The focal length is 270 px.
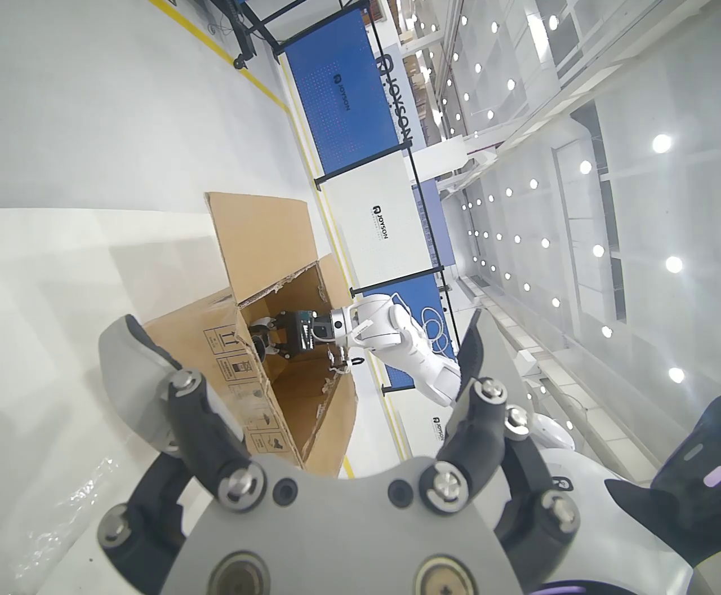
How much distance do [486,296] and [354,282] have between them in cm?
502.1

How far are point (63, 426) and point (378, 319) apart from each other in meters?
0.438

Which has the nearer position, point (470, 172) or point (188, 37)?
point (188, 37)

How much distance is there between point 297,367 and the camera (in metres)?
0.633

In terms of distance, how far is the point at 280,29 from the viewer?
2.677 m

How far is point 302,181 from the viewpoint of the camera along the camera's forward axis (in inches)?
113.82

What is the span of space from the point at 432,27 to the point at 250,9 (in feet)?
16.132

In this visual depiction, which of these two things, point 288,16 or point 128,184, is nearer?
point 128,184

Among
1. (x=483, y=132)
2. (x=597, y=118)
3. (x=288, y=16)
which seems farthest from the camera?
(x=483, y=132)

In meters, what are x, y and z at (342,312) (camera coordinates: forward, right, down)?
(0.512, -0.005, 0.020)

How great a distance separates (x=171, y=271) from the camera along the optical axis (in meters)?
0.415

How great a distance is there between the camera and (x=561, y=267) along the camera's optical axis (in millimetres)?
5266

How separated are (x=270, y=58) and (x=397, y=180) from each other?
1.918 metres

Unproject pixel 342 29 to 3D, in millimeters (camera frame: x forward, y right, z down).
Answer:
(2698, -26, -2902)

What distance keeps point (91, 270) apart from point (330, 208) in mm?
3165

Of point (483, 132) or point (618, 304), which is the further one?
point (483, 132)

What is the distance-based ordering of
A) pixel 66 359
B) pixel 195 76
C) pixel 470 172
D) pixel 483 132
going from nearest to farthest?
pixel 66 359 → pixel 195 76 → pixel 483 132 → pixel 470 172

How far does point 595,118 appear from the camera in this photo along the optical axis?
12.472 ft

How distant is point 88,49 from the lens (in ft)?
3.027

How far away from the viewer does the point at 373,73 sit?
2.738 m

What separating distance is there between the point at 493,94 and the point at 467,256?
3.545 meters

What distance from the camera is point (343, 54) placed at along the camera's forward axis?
276.5 centimetres

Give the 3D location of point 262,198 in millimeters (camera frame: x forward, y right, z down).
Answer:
(358, -110, -140)
